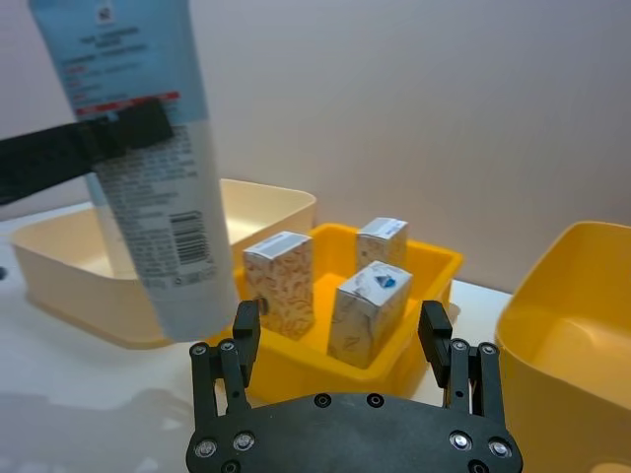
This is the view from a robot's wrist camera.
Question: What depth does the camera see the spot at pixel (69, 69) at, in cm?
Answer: roughly 17.0 cm

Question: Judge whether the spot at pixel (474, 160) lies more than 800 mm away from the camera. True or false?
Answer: false

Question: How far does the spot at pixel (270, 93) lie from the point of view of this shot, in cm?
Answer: roughly 59.2 cm

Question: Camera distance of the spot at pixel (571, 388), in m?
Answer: roughly 0.174 m

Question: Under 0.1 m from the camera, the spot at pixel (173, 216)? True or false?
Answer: false

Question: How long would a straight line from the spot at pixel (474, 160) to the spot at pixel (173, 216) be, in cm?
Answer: roughly 39.0 cm

